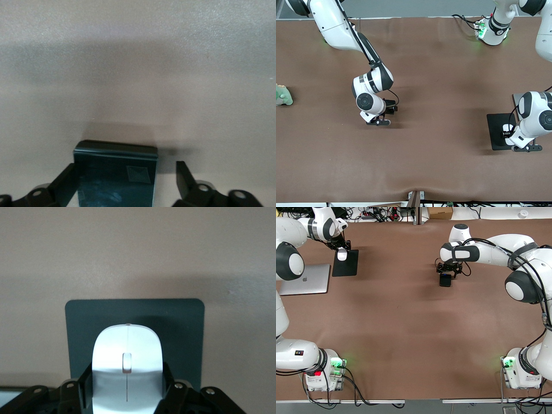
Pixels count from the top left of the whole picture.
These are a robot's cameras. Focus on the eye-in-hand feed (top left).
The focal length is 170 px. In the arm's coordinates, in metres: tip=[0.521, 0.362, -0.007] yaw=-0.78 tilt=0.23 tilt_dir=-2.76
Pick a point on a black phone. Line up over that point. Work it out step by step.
Black phone: at (115, 172)
Going straight down, the gripper lands at: (127, 164)
Offset right in the image ~ -0.007 m
Offset up in the image ~ 0.010 m, after correcting for the viewing angle (in raw pixels, the point is below the landing spot)
Image right, in the arm's axes = (cos(yaw), sin(yaw)) = (cos(-0.78), sin(-0.78)) = (0.711, -0.703)
Image up, in the arm's axes = (-sin(yaw), cos(yaw)) = (0.703, 0.711)
Move = offset right * image right + offset up * image up = -0.007 * (0.711, -0.703) + 0.010 * (0.703, 0.711) = (0.002, 0.012) m
Target = tip + move = (0.521, 0.362) + (0.002, 0.012) = (0.523, 0.374) m
Distance to move = sqrt(0.002**2 + 0.012**2) = 0.012 m
Lined up already (within 0.02 m)? 0.012 < 0.02, so yes
